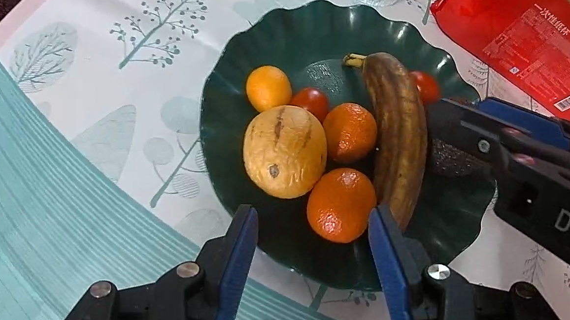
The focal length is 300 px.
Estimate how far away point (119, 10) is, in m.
0.239
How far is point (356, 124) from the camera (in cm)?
19.2
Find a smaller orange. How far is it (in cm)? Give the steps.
Position in the image: (268, 89)
Edge pixels: (246, 93), (289, 81)
Span in the image = √((289 − 246)² + (93 − 81)²) = 45 px
Real span ≈ 3.1 cm
Depth = focal length × real span ÷ span in the image = 300 × 3.1 ÷ 45 = 20.7 cm
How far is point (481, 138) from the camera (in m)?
0.104
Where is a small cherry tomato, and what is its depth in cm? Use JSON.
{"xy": [312, 100], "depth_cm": 21.0}
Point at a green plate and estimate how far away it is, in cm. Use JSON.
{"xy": [306, 40], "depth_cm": 25.2}
